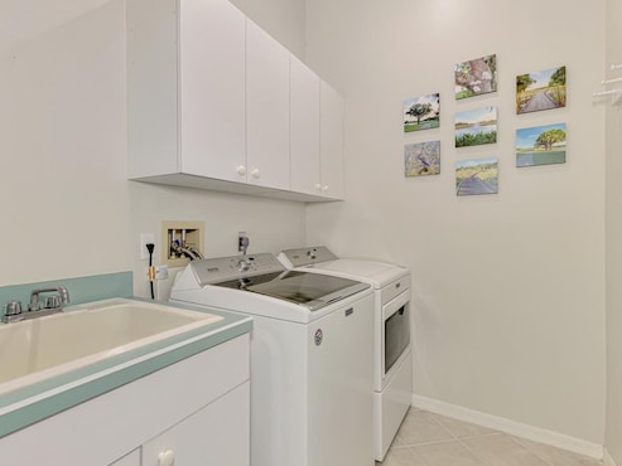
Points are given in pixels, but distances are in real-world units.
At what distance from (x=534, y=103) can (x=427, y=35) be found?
0.84 metres

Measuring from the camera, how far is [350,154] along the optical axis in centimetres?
268

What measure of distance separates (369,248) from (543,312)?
1092 millimetres

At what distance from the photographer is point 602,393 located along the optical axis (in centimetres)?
203

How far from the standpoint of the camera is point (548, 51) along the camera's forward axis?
2.08 metres

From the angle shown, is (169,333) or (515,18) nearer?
(169,333)

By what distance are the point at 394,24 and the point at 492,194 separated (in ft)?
4.62

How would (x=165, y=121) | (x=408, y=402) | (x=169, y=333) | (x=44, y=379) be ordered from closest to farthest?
(x=44, y=379)
(x=169, y=333)
(x=165, y=121)
(x=408, y=402)

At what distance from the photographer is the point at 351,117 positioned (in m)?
2.68

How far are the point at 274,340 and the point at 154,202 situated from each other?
0.85 m

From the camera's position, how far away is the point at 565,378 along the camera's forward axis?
2102mm

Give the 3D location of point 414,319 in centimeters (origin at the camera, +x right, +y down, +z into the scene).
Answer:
(71, 60, 248)

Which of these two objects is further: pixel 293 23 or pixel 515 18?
pixel 293 23

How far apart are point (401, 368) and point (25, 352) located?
6.43ft

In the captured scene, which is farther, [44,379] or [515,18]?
[515,18]

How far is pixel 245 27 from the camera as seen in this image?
1626 millimetres

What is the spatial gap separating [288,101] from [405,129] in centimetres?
92

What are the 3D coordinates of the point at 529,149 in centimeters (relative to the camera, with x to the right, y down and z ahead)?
(127, -49, 213)

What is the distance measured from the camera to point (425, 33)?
2416mm

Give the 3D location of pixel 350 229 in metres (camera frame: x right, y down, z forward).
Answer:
(0.29, -0.03, 2.68)

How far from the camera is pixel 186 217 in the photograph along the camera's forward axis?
1.71 meters

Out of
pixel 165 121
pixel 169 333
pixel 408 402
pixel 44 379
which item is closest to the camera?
pixel 44 379

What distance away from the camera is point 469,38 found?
2.29 meters
